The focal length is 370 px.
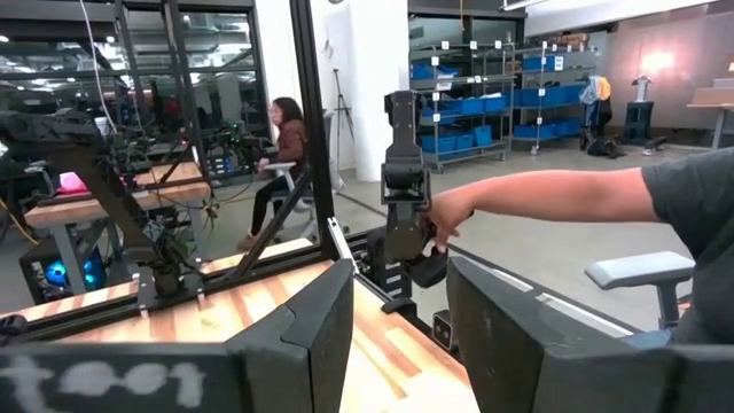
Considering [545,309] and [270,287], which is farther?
[270,287]

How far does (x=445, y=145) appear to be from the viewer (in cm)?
520.6

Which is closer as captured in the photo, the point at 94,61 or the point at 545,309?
the point at 545,309

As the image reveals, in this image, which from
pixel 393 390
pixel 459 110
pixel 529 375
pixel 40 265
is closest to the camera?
pixel 529 375

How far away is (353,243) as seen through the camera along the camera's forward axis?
0.97m

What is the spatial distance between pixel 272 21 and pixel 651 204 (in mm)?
4734

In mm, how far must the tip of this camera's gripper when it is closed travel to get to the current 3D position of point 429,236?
499

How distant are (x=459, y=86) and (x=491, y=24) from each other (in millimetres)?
1182

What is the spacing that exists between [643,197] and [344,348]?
59.3 cm

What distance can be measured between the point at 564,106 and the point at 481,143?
136.8 centimetres

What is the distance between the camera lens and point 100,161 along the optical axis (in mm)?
585

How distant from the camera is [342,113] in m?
4.96

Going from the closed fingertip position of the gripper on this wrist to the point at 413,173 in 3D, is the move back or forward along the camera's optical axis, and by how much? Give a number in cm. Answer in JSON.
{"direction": "forward", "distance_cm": 40.3}

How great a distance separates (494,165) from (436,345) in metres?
4.97

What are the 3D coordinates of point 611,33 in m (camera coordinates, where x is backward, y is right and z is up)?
(-5.175, 3.416, 2.491)

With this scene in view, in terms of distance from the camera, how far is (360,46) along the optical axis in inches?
174.98

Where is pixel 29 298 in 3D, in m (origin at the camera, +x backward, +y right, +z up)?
(-2.504, -2.316, -0.600)

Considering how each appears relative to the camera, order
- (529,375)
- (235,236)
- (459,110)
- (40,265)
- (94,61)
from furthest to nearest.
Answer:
(459,110) → (94,61) → (235,236) → (40,265) → (529,375)

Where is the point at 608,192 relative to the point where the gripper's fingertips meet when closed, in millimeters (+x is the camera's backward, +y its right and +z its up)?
(-434, 342, 46)

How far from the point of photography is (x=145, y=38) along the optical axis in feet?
12.05

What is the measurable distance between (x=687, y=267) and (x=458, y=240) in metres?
2.43

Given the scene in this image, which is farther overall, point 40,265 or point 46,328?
point 40,265

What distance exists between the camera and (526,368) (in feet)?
0.21

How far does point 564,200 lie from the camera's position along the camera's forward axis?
22.18 inches

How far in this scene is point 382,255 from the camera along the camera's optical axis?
100.4cm

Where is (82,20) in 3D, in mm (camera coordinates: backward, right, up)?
(-3453, -2700, 1791)

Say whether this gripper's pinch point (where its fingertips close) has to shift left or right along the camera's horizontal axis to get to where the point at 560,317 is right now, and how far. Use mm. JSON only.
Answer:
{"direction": "right", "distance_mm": 26}
